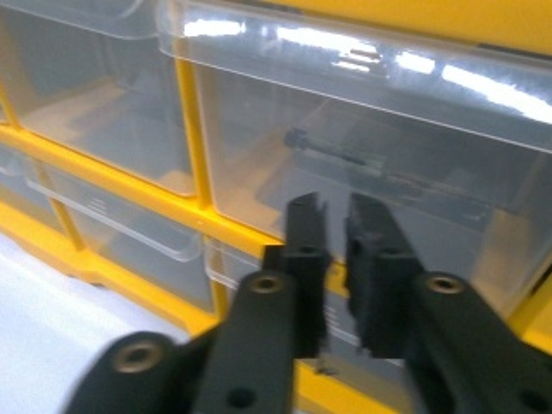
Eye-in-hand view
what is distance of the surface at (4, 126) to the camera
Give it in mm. Roughly 206 mm.
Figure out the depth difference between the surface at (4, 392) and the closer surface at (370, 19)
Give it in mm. 139 mm.
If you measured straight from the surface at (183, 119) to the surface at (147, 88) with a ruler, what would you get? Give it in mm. It comes to 18 mm.
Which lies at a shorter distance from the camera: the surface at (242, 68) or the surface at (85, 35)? The surface at (242, 68) is nearer the lens.
